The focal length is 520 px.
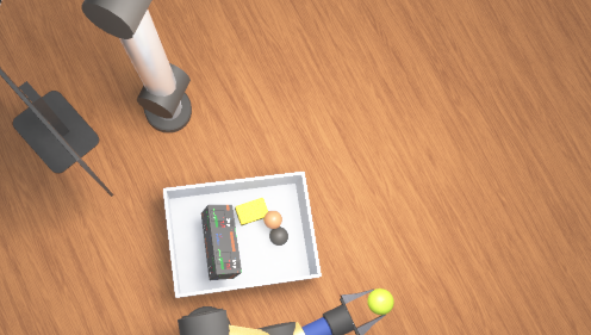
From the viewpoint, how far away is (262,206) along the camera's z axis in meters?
1.527

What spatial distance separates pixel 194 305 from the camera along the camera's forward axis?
1.465 meters

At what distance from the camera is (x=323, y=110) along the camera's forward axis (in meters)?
1.678

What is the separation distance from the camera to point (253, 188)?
5.169 ft

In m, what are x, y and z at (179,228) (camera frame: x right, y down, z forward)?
(-0.345, 0.181, 1.510)

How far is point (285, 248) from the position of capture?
1546 mm

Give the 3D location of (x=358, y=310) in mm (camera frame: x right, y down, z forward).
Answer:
(184, 427, 1538)

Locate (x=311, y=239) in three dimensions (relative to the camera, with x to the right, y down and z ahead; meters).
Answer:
(0.043, 0.203, 1.458)

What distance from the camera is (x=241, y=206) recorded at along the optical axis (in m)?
1.517

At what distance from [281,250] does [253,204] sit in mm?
164

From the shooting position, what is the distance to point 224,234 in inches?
54.81

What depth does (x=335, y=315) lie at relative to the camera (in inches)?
48.43

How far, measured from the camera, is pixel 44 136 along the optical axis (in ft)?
4.944
